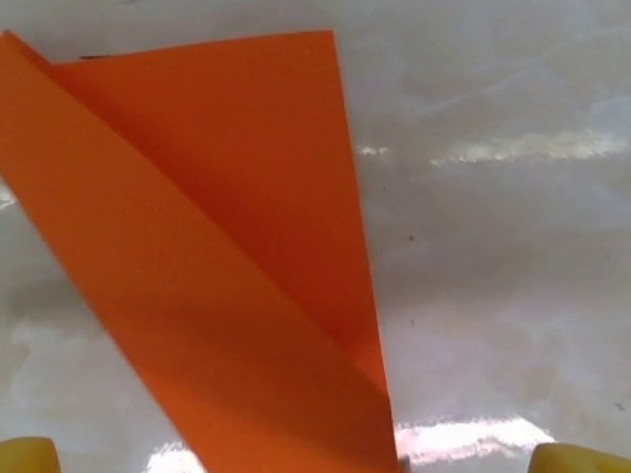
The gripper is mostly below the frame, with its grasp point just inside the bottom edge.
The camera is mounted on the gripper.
Relative to the jaws, the side-to-side position of the orange sheet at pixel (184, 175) is 2.3 cm to the left.
